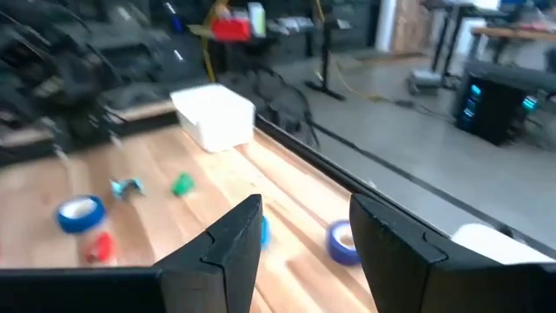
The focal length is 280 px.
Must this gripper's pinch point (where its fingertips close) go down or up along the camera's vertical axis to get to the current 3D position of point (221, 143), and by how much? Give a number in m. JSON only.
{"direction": "up", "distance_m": 0.048}

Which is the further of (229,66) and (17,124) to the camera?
(229,66)

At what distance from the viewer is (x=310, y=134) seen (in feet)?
7.512

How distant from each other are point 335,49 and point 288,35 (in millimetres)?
2688

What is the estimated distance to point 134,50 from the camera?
1.088 metres

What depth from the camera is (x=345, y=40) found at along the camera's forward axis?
16.361ft

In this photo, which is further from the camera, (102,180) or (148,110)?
(148,110)

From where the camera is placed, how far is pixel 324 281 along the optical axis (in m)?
0.348

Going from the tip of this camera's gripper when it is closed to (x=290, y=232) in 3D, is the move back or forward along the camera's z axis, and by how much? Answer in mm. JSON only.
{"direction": "forward", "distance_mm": 309}

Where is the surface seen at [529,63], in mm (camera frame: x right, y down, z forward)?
(2148, -808, 2433)

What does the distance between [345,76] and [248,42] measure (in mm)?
2096

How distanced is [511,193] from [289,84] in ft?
8.658

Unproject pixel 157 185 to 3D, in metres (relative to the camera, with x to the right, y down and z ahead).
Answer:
(-0.231, 0.054, 0.515)

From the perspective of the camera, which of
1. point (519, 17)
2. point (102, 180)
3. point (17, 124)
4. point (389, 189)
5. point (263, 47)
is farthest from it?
point (263, 47)

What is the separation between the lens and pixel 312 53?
15.612ft

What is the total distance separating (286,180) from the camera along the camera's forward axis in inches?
20.85

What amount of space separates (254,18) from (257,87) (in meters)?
1.351

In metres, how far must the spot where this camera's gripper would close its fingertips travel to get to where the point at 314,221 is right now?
0.341

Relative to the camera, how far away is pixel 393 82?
3857 mm

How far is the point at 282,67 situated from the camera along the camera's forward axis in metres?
4.405

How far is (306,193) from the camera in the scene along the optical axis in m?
0.497

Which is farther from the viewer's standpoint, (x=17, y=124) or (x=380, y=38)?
(x=380, y=38)

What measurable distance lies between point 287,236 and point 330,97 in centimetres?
309.1

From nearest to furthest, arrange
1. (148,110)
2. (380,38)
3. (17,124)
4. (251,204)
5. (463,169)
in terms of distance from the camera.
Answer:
(251,204) → (17,124) → (148,110) → (463,169) → (380,38)

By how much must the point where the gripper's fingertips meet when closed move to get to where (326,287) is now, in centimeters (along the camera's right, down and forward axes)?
(4.1, 14.1, 23.2)

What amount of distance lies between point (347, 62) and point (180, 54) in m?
2.727

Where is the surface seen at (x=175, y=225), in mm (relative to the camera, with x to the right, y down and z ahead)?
(-165, 106, 430)
